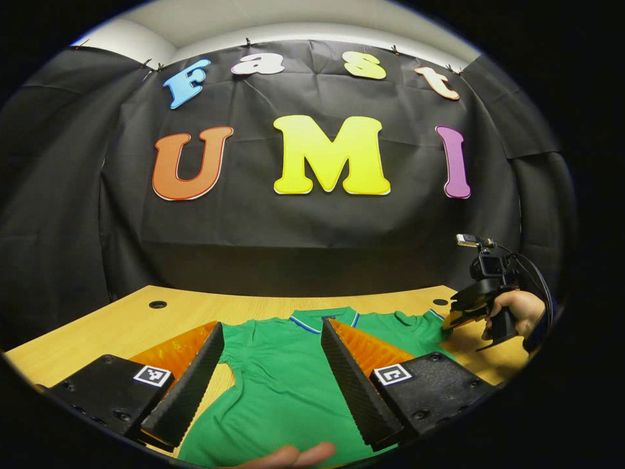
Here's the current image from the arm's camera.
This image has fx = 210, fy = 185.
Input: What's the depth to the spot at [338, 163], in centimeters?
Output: 57.8 centimeters
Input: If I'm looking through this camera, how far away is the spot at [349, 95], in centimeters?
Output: 59.4 centimeters
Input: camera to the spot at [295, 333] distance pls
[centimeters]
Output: 38.1 centimeters
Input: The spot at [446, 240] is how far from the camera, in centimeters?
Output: 61.0 centimeters
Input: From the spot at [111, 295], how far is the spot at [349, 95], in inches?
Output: 50.2 inches
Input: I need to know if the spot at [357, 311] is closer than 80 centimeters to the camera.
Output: Yes
